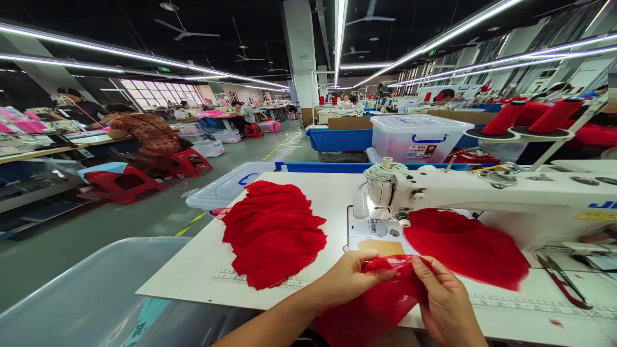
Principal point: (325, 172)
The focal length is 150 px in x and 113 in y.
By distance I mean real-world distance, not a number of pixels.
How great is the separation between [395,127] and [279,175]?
2.375ft

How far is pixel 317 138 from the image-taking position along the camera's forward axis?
1742 millimetres

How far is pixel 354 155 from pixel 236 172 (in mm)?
1800

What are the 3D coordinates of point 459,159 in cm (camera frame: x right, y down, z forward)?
(164.1, -20.9, 187.4)

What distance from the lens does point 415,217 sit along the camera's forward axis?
0.416 meters

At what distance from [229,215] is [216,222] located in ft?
0.205

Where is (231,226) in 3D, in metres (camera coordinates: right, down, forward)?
(-0.227, 0.175, 0.371)

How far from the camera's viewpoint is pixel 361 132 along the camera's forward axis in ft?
6.398

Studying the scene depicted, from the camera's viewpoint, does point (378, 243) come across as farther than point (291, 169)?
No

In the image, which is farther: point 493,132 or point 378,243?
point 493,132

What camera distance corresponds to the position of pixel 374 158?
3.861ft

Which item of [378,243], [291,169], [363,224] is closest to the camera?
[378,243]

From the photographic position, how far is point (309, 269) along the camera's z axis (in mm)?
309

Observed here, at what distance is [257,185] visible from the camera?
0.442 m

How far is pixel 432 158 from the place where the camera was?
950 mm

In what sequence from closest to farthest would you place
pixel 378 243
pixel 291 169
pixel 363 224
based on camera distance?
pixel 378 243 < pixel 363 224 < pixel 291 169

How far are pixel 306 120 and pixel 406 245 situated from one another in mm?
7133

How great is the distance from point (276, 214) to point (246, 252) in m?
0.110

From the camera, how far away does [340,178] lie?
0.638 metres

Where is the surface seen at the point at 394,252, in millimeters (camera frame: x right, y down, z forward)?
(151, 234, 337)

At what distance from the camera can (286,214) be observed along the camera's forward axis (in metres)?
0.365

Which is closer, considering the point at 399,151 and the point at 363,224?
the point at 363,224

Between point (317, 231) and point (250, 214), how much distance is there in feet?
0.556
